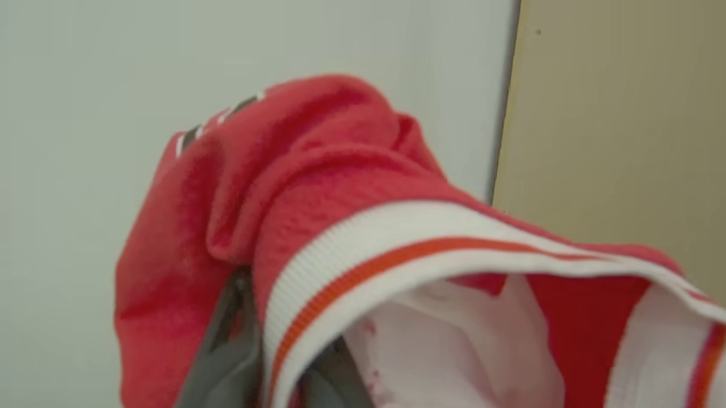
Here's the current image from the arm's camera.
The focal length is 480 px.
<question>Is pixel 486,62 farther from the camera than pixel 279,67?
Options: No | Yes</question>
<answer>Yes</answer>
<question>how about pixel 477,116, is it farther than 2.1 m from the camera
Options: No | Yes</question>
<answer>No</answer>
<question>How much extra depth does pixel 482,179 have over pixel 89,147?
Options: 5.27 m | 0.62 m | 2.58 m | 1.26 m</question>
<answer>0.62 m</answer>
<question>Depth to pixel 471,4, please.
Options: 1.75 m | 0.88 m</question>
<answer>0.88 m</answer>
